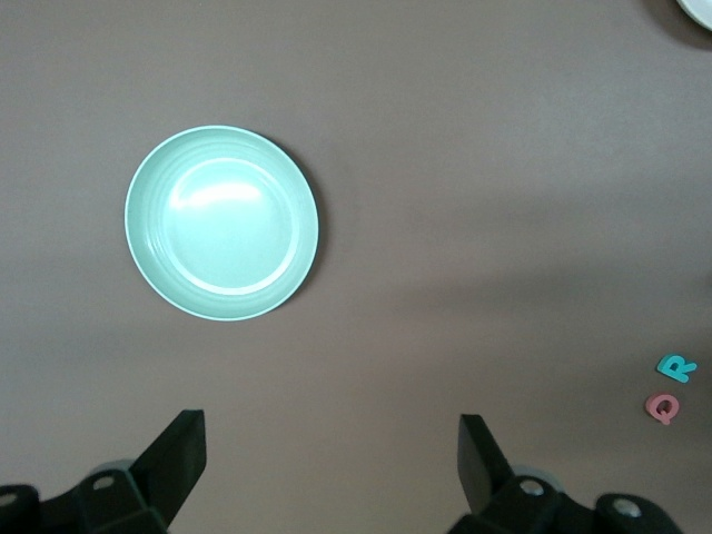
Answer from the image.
Prompt: How long is a straight line from the fingertips to the green plate located at (224,223)?
A. 1.94 m
B. 0.61 m
C. 0.34 m
D. 1.09 m
Response: C

